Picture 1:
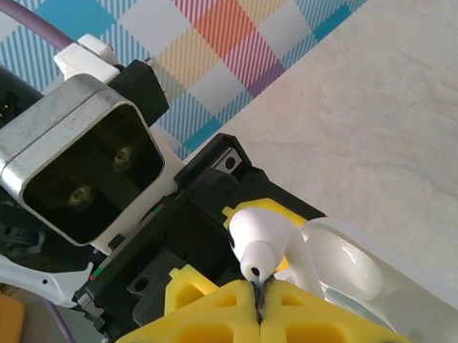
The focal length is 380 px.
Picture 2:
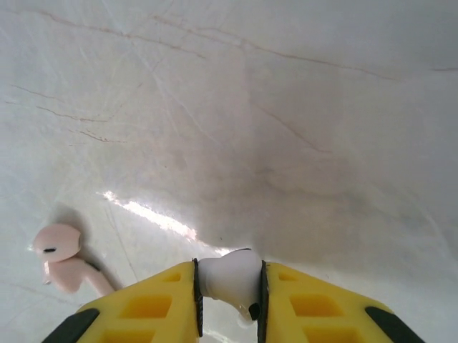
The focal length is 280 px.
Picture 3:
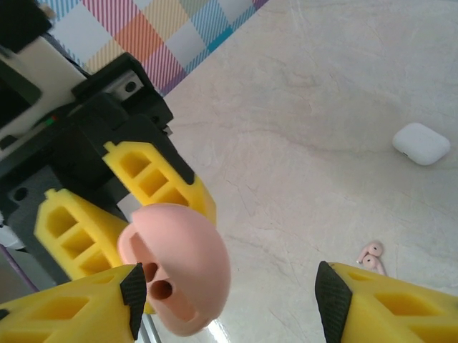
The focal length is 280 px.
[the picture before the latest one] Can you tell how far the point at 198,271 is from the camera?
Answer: Judging by eye, the point at 198,271 is 3.3 in from the camera.
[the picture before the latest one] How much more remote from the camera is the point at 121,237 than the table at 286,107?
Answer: The point at 121,237 is farther from the camera than the table at 286,107 by 1.1 in.
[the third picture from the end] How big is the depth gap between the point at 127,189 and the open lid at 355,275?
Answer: Relative to the camera, the point at 127,189 is deeper than the open lid at 355,275 by 1.1 in.
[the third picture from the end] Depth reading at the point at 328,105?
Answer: The point at 328,105 has a depth from the camera of 23.2 in.
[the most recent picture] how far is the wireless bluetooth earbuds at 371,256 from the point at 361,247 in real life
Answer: distance from the point at 361,247 to the wireless bluetooth earbuds at 371,256 is roughly 0.6 in
